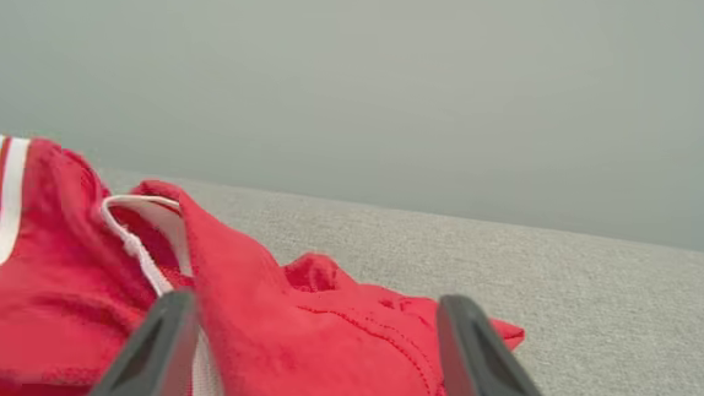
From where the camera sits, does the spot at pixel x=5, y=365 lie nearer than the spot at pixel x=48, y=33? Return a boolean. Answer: true
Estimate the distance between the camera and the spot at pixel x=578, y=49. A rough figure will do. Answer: Maybe 560 millimetres.
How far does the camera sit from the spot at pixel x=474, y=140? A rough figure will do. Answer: It's roughly 606 millimetres from the lens.
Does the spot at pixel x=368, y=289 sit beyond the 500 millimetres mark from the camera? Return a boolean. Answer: false
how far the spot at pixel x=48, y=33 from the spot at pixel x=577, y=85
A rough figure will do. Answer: Around 513 millimetres.
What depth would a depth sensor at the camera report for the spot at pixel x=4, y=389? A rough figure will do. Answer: 195 millimetres.
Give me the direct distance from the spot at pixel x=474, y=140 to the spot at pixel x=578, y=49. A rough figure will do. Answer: Approximately 118 millimetres.
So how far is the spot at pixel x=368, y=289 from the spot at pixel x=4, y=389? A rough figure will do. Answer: approx 150 millimetres
